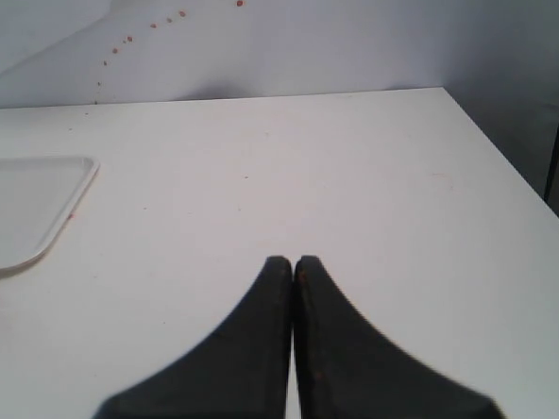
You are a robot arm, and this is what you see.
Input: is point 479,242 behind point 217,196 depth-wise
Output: nope
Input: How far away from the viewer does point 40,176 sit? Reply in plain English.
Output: Point 40,176 appears at a camera distance of 52.5 cm.
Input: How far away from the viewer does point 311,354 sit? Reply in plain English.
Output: The image puts point 311,354 at a depth of 7.5 cm.
